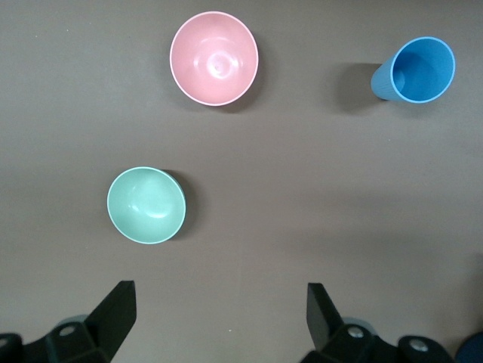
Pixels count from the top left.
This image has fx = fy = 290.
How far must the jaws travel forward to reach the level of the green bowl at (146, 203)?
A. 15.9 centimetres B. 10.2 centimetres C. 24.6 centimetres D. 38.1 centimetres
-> D
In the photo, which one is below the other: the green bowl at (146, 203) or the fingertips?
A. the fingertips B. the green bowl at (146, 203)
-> A
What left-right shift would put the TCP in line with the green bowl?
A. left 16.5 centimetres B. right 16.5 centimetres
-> A
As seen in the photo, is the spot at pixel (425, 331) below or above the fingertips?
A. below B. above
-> A
